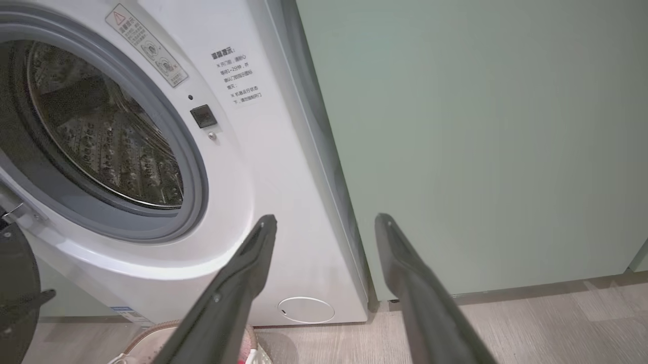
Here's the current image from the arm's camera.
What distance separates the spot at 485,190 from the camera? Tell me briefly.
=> Around 313 mm.
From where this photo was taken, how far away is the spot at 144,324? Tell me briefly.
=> It's 652 mm away.
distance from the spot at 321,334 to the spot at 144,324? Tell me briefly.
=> I get 486 mm.
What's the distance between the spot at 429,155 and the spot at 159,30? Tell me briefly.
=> The distance is about 304 mm.
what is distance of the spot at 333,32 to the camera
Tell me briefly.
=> Close to 219 mm.
